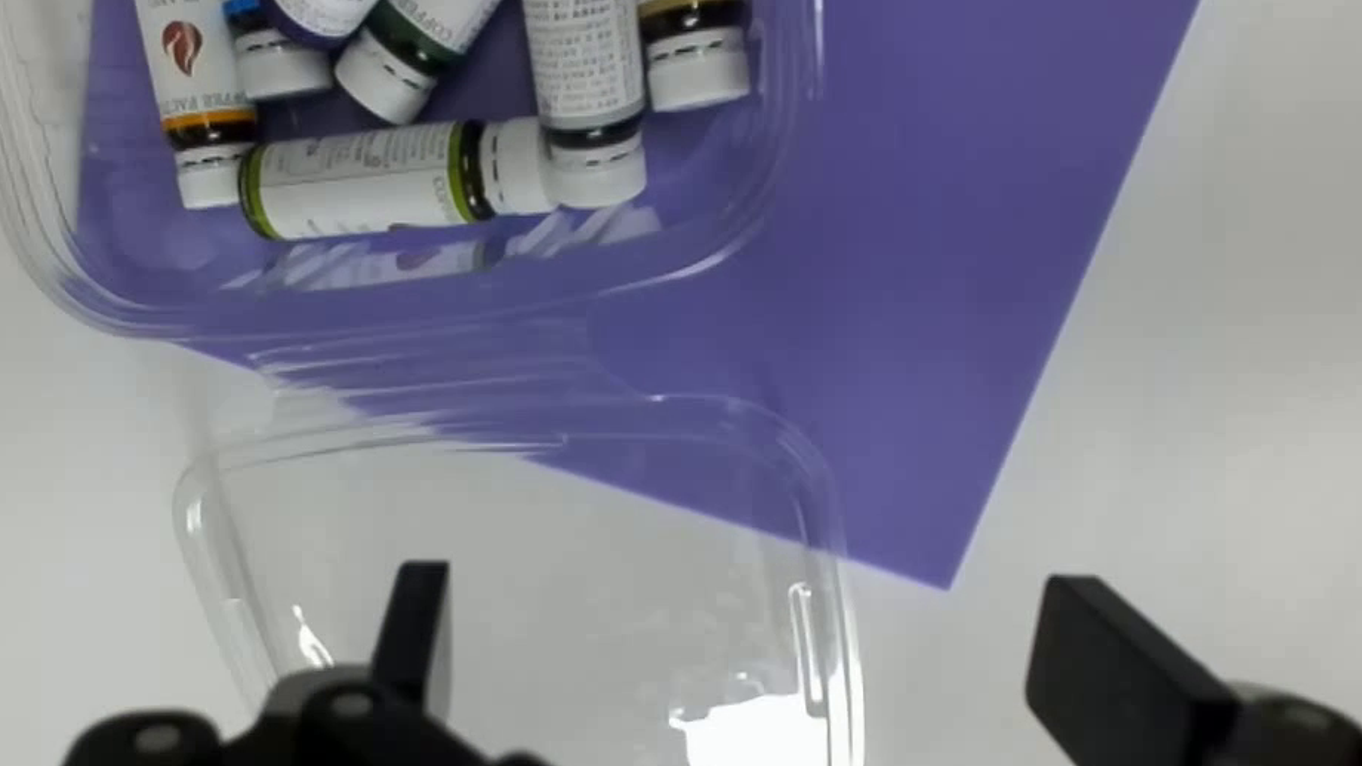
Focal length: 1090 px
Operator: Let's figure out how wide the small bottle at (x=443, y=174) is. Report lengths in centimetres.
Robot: About 2.3 cm
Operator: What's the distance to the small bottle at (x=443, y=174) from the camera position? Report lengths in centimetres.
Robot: About 25.4 cm
